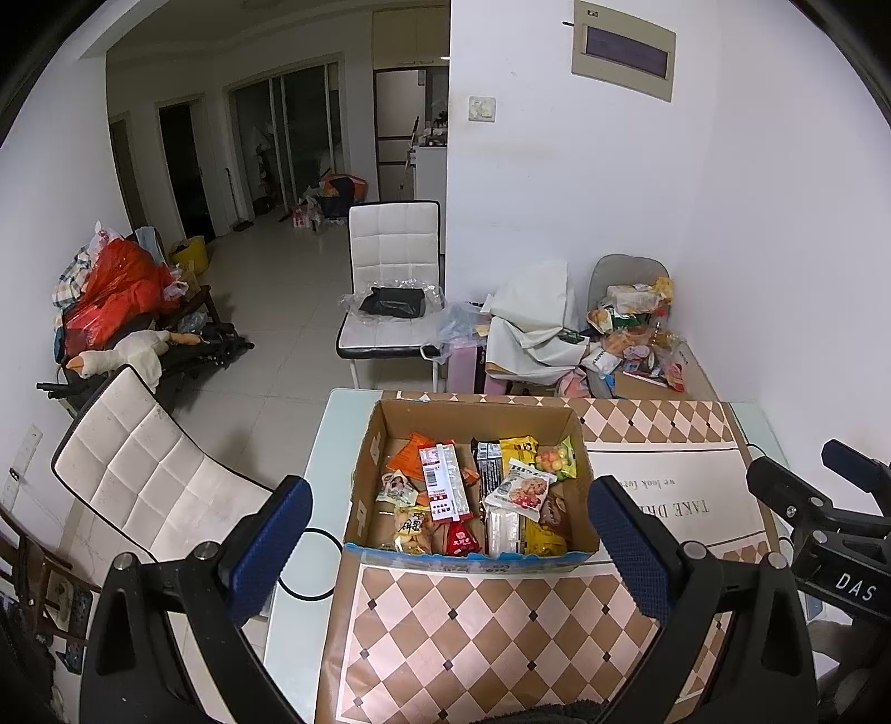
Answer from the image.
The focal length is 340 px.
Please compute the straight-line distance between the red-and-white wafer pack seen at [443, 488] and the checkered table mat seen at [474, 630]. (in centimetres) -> 22.1 centimetres
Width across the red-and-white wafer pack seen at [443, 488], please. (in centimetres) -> 5.5 centimetres
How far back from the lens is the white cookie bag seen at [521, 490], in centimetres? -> 45.7 centimetres
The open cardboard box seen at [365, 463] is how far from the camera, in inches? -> 19.1 inches
